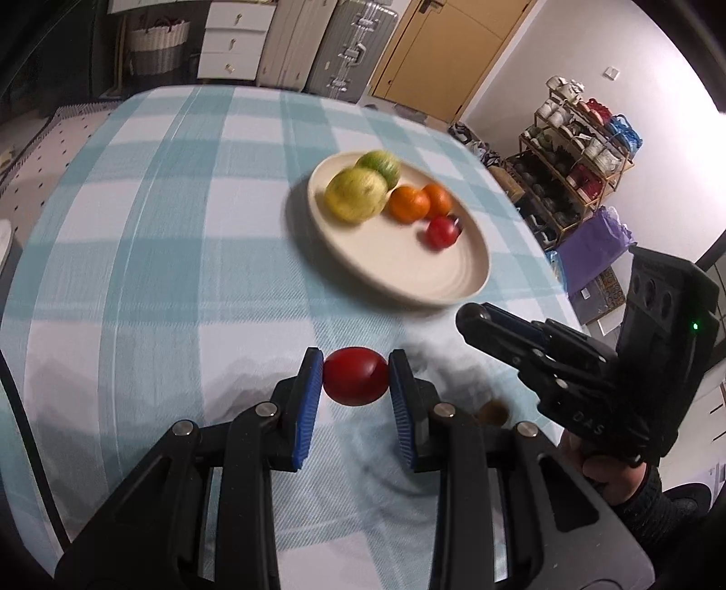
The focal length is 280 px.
[request] Distance of the spot at (385, 141) from the lens (centimeters)? No need to be exact.
[reply] 45 cm.
[request] Please tell me the depth of the spot at (289, 242) as seen from the camera. In centimeters, please. No need to be exact.
[reply] 25 cm.
[request] Let me know the depth of the spot at (450, 183). In centimeters, please. No need to be exact.
[reply] 46 cm.
[request] Please tell me whether the spot at (207, 335) or the spot at (379, 131) is farther from the camera.
[reply] The spot at (379, 131).
[request] If I'm looking through this camera, how far away is the spot at (580, 245) (centimeters)? No need to be exact.
[reply] 131 cm.
[request] Find the distance between the spot at (385, 437) and the camera. In centimeters, please. No need to be exact.
[reply] 19 cm.
[request] how far apart the spot at (207, 335) and the spot at (379, 131)
In centimeters, please. No need to be exact.
[reply] 46 cm.
